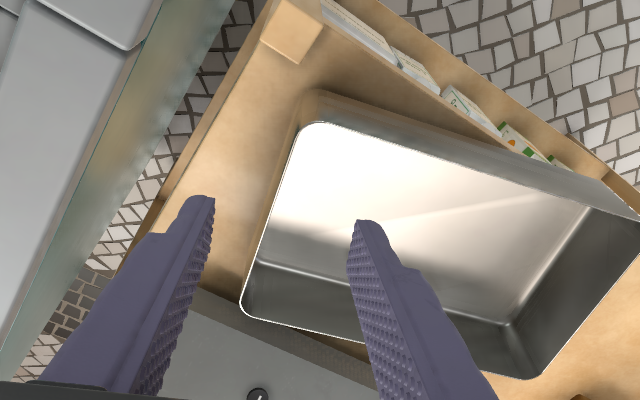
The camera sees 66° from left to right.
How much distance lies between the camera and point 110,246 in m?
1.348

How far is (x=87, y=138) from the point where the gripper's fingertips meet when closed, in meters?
0.120

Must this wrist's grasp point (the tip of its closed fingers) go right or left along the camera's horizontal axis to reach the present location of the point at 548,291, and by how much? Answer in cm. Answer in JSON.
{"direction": "right", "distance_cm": 20.7}

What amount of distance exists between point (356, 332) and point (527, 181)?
168 mm

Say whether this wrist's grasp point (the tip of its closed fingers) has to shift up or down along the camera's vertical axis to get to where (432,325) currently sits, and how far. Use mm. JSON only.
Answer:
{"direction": "down", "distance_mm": 18}

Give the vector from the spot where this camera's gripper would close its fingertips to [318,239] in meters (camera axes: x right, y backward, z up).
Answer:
(0.014, -0.196, -0.018)

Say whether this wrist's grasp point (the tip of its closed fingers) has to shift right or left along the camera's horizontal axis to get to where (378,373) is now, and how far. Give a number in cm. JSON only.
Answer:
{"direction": "right", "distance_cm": 3.2}

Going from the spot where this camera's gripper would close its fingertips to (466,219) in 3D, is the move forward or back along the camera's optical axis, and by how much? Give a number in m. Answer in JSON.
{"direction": "forward", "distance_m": 0.190}

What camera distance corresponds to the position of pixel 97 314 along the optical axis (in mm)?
109

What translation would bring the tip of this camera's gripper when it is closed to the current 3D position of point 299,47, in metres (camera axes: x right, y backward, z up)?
(0.003, -0.101, 0.109)

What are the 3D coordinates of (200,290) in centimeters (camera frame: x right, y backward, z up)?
(-9.9, -41.0, -7.5)

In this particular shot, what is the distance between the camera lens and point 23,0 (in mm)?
232

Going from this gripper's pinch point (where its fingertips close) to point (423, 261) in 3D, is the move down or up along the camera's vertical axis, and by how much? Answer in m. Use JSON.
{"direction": "down", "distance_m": 0.037}

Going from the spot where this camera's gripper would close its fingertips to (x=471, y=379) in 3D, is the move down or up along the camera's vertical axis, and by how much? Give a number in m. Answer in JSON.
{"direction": "down", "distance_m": 0.025}

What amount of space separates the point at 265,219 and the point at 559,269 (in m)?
0.252

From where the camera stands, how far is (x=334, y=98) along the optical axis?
32.7 cm

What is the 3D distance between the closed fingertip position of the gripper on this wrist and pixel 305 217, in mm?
185

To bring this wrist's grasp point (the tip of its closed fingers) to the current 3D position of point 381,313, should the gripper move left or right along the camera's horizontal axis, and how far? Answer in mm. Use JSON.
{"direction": "right", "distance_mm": 34}

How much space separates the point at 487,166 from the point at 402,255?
0.126m

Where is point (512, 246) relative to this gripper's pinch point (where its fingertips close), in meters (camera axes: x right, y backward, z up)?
(0.176, -0.204, -0.024)
